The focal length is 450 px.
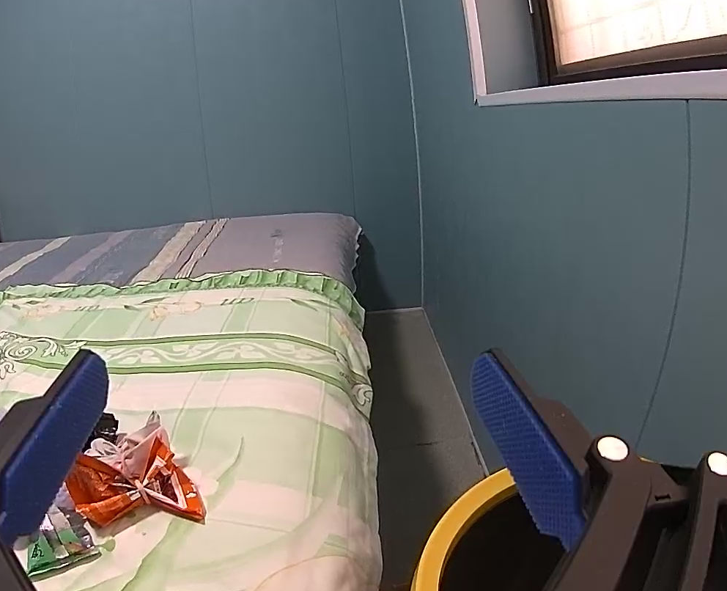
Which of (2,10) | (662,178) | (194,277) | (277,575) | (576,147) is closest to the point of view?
(277,575)

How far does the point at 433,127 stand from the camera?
4.623 ft

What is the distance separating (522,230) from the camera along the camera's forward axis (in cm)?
80.1

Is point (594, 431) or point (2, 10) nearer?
point (594, 431)

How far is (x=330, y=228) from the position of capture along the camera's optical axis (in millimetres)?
1546

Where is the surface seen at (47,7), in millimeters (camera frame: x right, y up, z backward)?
(-1426, 1290, -1363)

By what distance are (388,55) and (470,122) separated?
0.792m

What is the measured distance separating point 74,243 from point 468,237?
62.16 inches

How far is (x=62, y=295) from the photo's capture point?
94.4 cm

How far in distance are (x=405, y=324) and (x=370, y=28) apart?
1208 mm

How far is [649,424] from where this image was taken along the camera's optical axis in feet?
1.392

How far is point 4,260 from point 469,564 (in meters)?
1.910

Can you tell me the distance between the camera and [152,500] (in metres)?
0.360

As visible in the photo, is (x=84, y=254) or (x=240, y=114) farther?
(x=240, y=114)

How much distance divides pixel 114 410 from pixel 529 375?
70.5cm

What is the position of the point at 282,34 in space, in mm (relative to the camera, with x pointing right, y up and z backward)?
(-296, 1023, -1536)

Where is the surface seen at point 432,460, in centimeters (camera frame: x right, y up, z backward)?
(19.2, -43.6, -112.8)

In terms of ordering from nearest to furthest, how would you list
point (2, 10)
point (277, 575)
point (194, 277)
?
1. point (277, 575)
2. point (194, 277)
3. point (2, 10)

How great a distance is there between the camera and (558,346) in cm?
67.7

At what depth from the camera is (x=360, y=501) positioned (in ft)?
1.475

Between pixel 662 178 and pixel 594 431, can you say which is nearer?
pixel 662 178

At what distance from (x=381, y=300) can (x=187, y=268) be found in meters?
0.974

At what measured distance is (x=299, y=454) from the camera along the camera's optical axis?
0.459 metres
